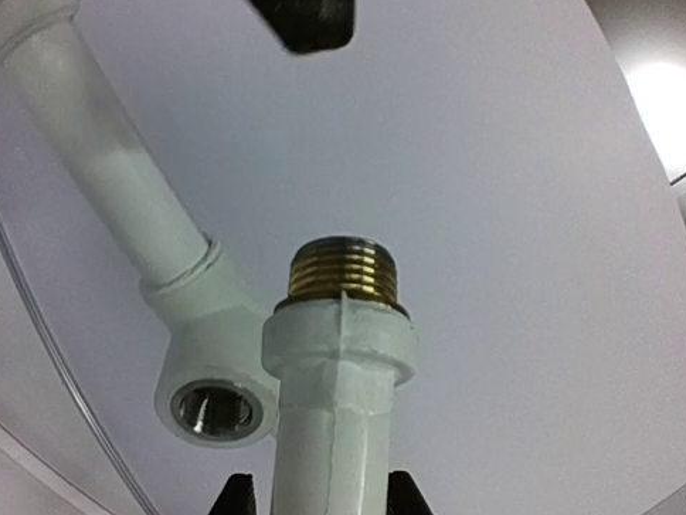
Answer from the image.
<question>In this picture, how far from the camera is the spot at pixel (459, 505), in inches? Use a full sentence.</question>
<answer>The spot at pixel (459, 505) lies at roughly 26.0 inches from the camera.</answer>
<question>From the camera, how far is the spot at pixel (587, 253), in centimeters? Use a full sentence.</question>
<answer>From the lens, the spot at pixel (587, 253) is about 62.6 centimeters away.</answer>
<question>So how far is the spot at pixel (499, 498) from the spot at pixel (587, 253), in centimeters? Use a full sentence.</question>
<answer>The spot at pixel (499, 498) and the spot at pixel (587, 253) sit about 38.7 centimeters from each other.</answer>
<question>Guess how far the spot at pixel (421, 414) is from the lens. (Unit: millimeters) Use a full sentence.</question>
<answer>Seen from the camera, the spot at pixel (421, 414) lies at a depth of 643 millimeters.</answer>
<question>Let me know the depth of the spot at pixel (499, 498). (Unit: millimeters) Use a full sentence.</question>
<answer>Relative to the camera, the spot at pixel (499, 498) sits at a depth of 660 millimeters.</answer>
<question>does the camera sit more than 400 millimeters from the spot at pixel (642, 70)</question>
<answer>Yes.</answer>
